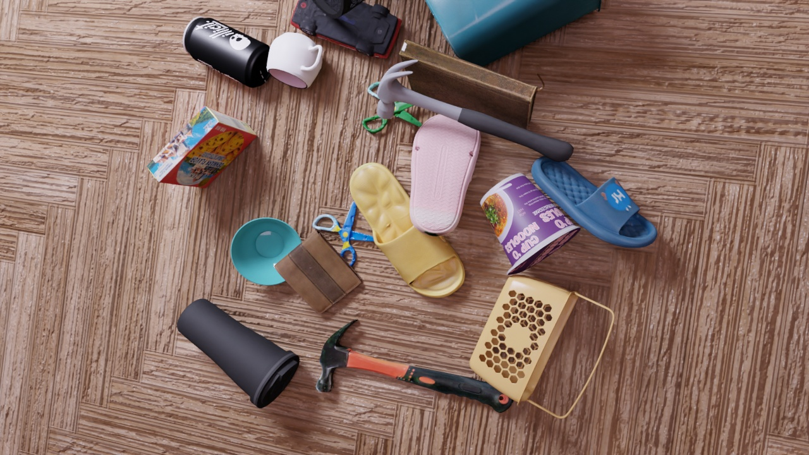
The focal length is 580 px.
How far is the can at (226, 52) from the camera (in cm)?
102.2
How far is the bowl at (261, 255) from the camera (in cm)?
101.1
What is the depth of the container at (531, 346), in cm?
88.2
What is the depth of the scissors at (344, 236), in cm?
101.1
